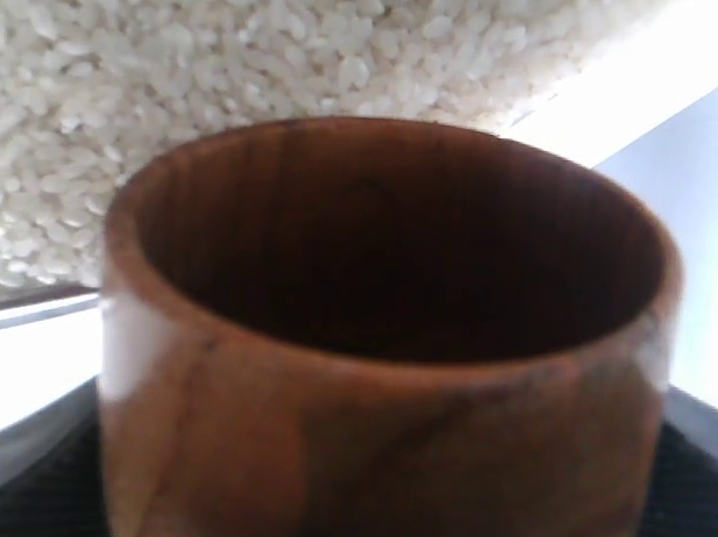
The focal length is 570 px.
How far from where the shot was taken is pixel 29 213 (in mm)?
91

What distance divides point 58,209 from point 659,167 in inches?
20.01

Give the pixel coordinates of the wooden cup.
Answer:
(382, 429)

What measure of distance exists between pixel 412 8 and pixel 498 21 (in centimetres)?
1.8

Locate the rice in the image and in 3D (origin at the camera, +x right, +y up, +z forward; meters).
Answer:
(218,58), at (-0.020, 0.030, 0.082)

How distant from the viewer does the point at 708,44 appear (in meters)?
0.232

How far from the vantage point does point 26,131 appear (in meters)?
0.078

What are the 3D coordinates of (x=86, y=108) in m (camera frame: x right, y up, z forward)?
(-0.038, 0.022, 0.080)

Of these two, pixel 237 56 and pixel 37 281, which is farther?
pixel 37 281

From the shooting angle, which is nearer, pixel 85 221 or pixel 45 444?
pixel 45 444

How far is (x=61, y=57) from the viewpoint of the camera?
0.243 feet

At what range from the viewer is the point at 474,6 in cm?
9.2

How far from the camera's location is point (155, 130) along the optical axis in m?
0.088

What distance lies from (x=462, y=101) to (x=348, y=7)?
3.5cm

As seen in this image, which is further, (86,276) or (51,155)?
(86,276)

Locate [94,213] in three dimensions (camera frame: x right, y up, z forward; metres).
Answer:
(-0.045, 0.009, 0.098)

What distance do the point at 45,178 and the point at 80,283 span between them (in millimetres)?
30

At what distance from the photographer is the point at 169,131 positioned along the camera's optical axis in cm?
8.9

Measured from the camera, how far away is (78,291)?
112mm
